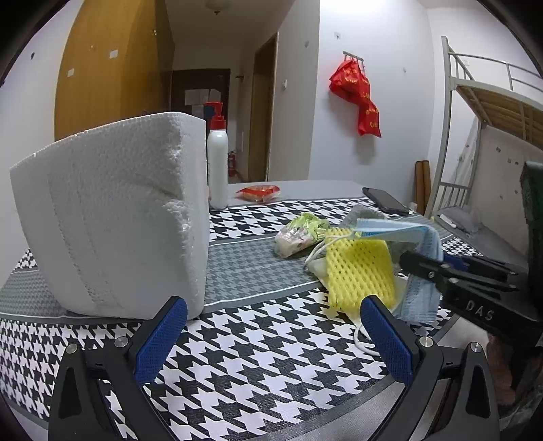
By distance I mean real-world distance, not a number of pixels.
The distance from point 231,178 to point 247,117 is 1.12 m.
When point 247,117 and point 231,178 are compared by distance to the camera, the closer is point 247,117.
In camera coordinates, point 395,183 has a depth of 1.77 m.
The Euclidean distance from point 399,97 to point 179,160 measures 2.09 m.
